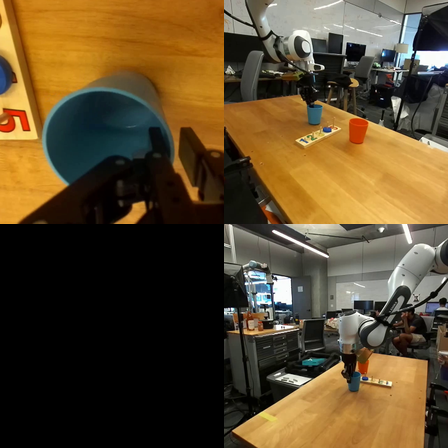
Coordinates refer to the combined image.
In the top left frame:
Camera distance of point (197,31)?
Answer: 18.8 centimeters
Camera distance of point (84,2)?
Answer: 20.1 centimeters
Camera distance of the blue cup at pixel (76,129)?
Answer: 19.6 centimeters
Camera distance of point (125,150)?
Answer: 21.1 centimeters
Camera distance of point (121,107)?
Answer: 22.7 centimeters
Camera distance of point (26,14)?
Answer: 21.7 centimeters
